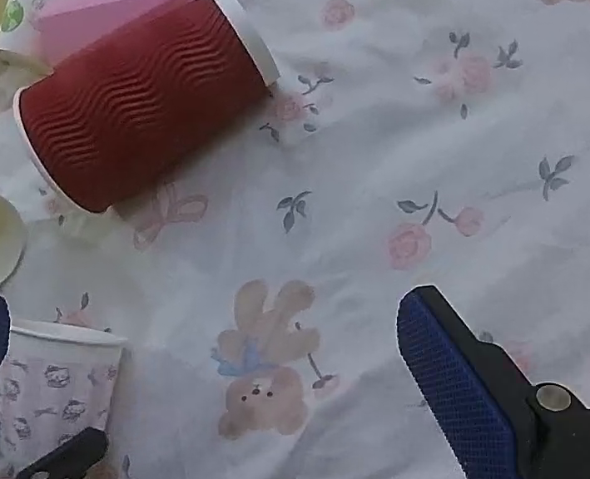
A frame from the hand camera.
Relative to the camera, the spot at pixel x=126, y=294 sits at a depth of 0.28 meters.
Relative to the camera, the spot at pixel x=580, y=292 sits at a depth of 0.20 meters.
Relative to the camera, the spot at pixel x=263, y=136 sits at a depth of 0.28 meters.
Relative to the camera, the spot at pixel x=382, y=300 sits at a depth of 0.23 meters.
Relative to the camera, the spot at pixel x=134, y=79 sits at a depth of 0.23 meters.
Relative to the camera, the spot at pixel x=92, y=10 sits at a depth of 0.27 meters.
